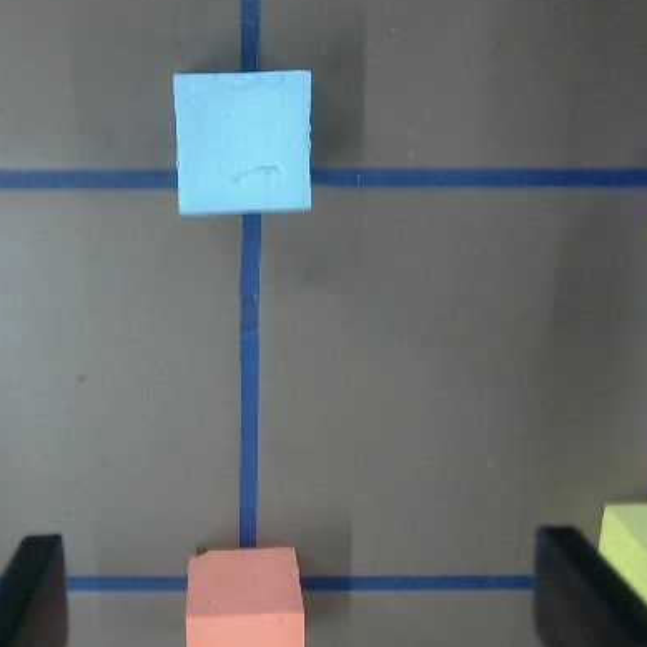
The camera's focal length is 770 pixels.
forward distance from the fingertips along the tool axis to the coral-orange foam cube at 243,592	9 in.
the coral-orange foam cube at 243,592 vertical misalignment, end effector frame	Down by 5 in.
